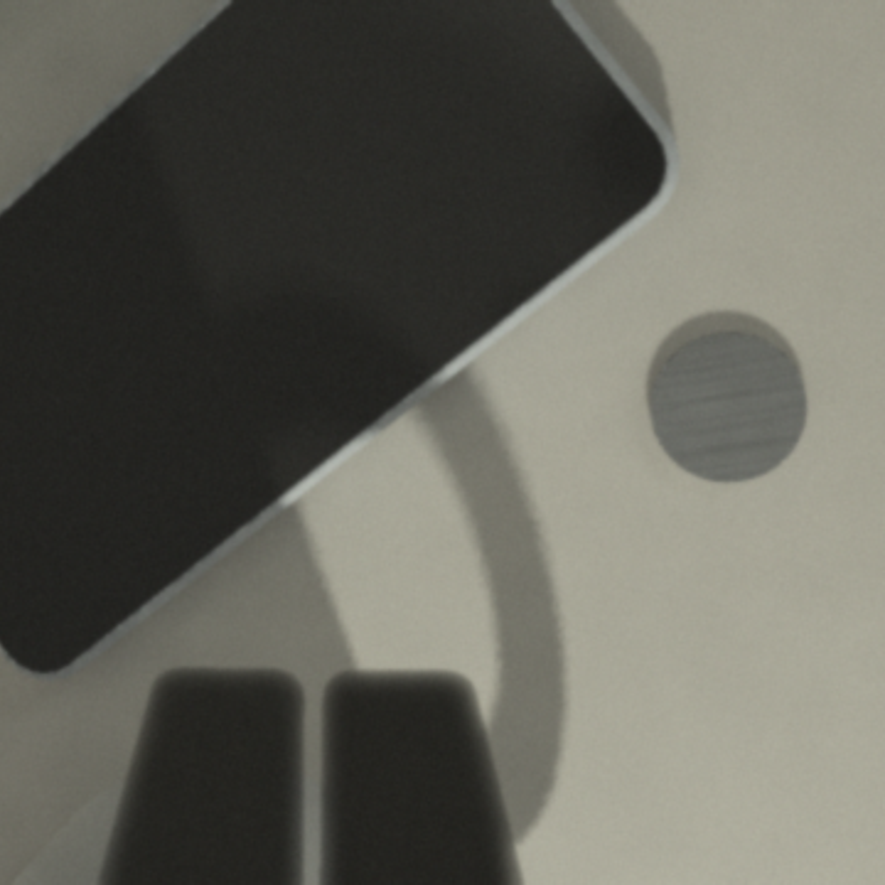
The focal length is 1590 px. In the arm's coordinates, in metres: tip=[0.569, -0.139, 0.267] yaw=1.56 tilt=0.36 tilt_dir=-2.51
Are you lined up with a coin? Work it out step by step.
Coin: at (728, 406)
Spot straight below the gripper: (576, 348)
Error right in the picture ≈ 0.026 m
Error up in the picture ≈ -0.009 m
Picture right, in the arm's axes = (cos(yaw), sin(yaw)) = (cos(1.56), sin(1.56)) = (0.011, 1.000)
Picture up, in the arm's axes = (-sin(yaw), cos(yaw)) = (-1.000, 0.011)
Move = error right · picture right + error up · picture up = 0.026 · (0.011, 1.000) + (-0.009) · (-1.000, 0.011) = (0.009, 0.026) m
Target = tip + move = (0.569, -0.139) + (0.009, 0.026) = (0.578, -0.113) m
Length of the move = √(0.009² + 0.026²) = 0.028 m
Lined up (within 0.02 m)? 0.028 ≥ 0.02, so no
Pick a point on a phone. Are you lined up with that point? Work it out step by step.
Phone: at (232, 296)
Spot straight below the gripper: (576, 348)
Error right in the picture ≈ -0.059 m
Error up in the picture ≈ 0.007 m
Picture right, in the arm's axes = (cos(yaw), sin(yaw)) = (cos(1.56), sin(1.56)) = (0.011, 1.000)
Picture up, in the arm's axes = (-sin(yaw), cos(yaw)) = (-1.000, 0.011)
Move = error right · picture right + error up · picture up = -0.059 · (0.011, 1.000) + 0.007 · (-1.000, 0.011) = (-0.008, -0.059) m
Target = tip + move = (0.569, -0.139) + (-0.008, -0.059) = (0.561, -0.198) m
Length of the move = √((-0.008)² + (-0.059)²) = 0.060 m
Lined up (within 0.02 m)? 0.060 ≥ 0.02, so no
